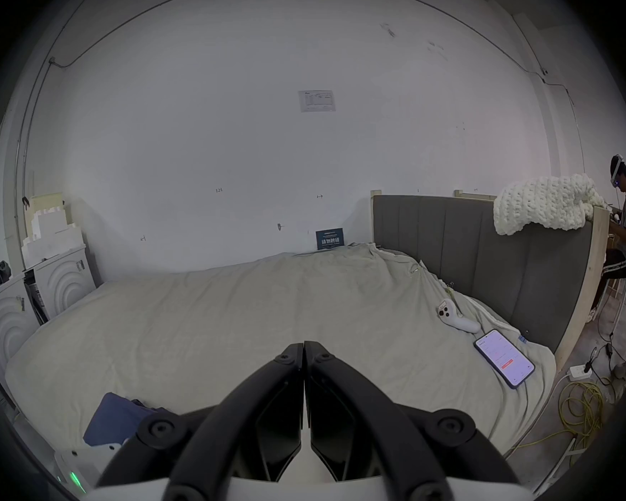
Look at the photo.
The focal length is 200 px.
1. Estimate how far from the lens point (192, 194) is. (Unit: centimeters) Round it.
109
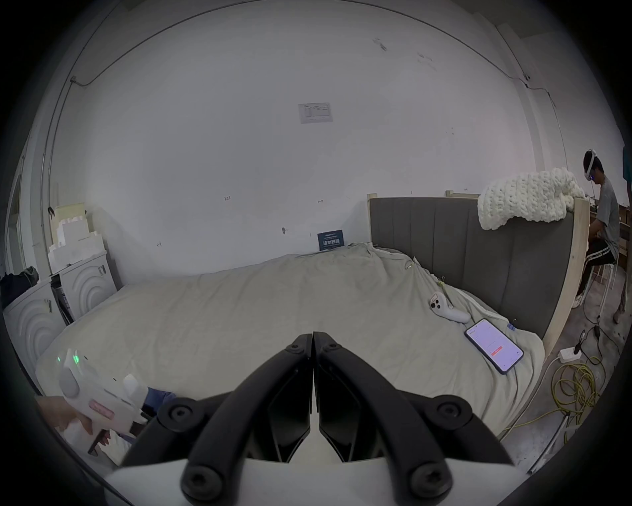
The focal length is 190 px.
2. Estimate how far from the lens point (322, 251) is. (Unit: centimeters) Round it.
123
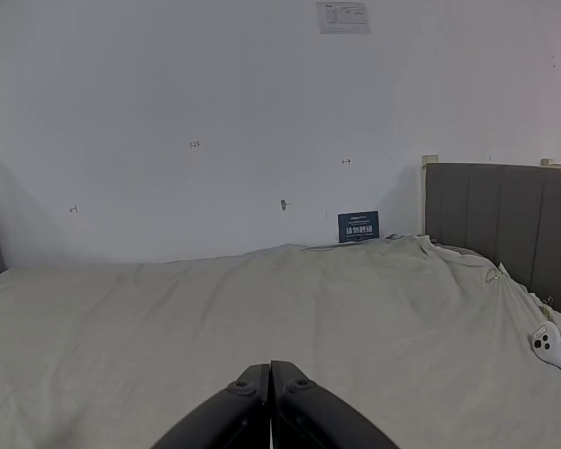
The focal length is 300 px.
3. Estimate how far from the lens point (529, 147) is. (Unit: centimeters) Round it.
119
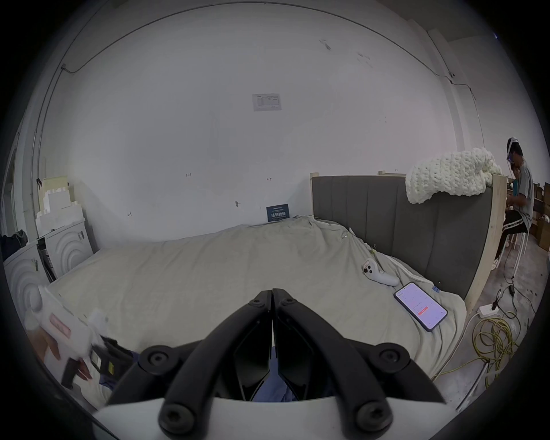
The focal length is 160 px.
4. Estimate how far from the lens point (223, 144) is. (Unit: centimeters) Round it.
110
